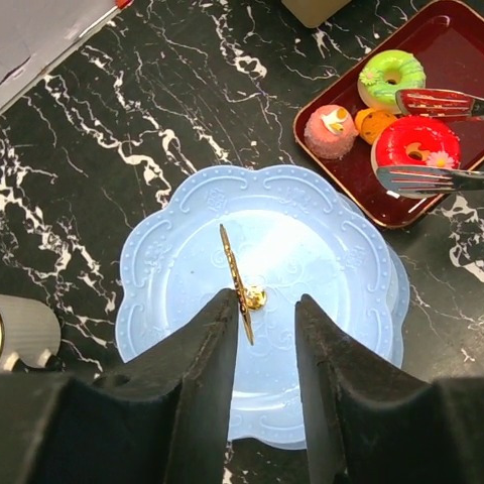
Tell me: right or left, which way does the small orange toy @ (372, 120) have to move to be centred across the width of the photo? left
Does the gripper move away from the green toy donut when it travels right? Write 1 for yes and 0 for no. 0
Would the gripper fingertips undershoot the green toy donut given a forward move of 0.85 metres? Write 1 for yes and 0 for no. 0
